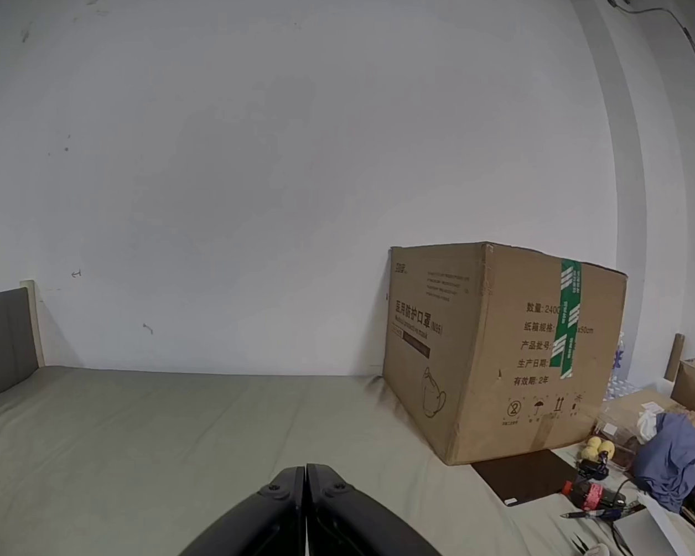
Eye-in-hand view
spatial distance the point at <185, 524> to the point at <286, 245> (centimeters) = 92.3
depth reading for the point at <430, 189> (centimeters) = 119.9
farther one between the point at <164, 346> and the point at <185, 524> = point at <164, 346>
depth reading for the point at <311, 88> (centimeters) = 109.5
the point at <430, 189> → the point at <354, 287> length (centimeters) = 49.2
